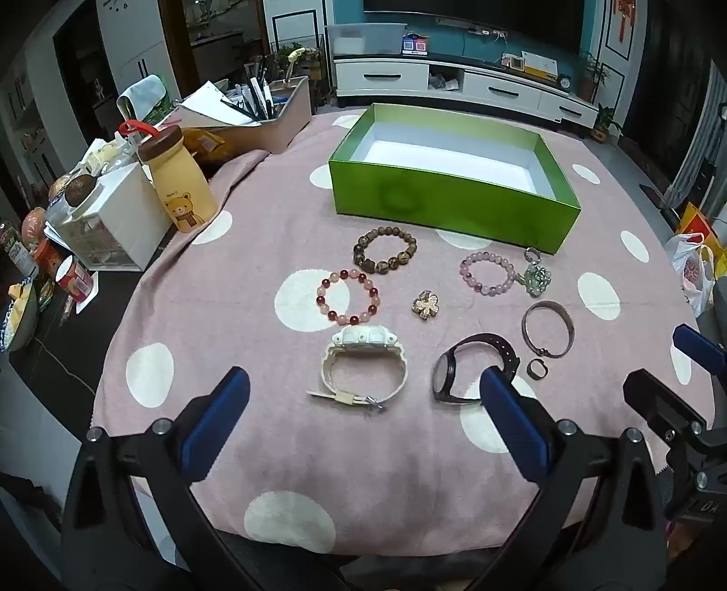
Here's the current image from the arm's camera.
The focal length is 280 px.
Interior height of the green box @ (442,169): 7.1 cm
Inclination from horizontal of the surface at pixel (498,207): 89 degrees
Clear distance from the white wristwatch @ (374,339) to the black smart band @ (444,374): 2.1 cm
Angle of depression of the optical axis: 57 degrees
